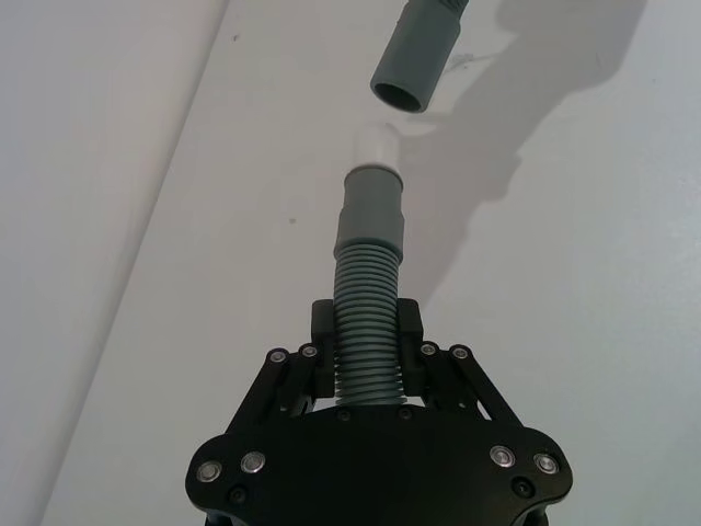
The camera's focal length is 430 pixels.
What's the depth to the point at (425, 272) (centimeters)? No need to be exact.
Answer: It's roughly 24 cm from the lens.
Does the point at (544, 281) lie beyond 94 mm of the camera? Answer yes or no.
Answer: Yes
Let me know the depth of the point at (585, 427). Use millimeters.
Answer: I'd say 200 mm.
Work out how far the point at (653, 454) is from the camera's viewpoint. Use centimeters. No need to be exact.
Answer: I'd estimate 19 cm.
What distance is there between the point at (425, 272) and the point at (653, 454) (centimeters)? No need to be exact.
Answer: Somewhere around 13 cm.
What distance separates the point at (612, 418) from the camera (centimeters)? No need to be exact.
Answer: 20 cm from the camera.
